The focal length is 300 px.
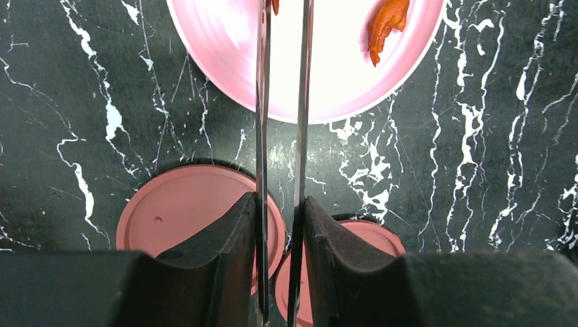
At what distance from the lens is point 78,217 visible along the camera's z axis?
0.808 feet

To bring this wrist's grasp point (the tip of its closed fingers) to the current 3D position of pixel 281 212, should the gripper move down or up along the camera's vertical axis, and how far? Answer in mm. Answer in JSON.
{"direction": "down", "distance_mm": 26}

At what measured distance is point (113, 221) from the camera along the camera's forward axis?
25.3cm

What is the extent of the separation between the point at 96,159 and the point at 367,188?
0.788 feet

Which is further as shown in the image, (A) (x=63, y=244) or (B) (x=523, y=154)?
(B) (x=523, y=154)

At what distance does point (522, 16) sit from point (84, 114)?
0.38 m

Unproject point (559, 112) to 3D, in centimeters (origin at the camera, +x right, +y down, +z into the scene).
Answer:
(28.5, -5.6, 30.1)

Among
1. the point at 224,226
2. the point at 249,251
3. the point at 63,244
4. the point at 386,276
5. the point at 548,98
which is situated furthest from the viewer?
the point at 548,98

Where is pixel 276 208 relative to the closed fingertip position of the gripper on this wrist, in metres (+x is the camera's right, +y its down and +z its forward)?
(-0.004, 0.021, 0.117)

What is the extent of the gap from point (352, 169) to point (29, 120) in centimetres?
26.4

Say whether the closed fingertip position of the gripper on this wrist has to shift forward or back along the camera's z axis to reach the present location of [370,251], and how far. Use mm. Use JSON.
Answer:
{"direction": "back", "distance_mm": 72}

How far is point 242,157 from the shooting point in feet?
0.84

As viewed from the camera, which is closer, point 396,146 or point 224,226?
point 224,226

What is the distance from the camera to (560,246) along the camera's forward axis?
1.216ft

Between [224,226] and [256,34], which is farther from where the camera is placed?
[256,34]

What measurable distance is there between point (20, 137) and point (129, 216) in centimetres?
9.7

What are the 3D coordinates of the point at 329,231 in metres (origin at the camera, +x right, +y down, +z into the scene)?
(0.015, 0.021, 0.095)

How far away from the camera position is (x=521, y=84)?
0.28m

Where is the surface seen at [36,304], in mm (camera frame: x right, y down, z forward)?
(-26, 14, 30)

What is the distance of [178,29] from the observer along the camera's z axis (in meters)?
0.19

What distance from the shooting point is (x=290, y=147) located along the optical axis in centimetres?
26.0

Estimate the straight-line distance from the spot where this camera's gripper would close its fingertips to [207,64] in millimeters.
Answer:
115

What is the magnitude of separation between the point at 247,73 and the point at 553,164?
350 mm

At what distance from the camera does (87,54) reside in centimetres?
20.9

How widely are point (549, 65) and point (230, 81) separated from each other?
0.997 ft

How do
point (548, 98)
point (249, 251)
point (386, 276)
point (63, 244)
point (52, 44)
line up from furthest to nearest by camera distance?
1. point (548, 98)
2. point (63, 244)
3. point (52, 44)
4. point (249, 251)
5. point (386, 276)

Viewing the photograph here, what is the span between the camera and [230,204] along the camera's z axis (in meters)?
0.26
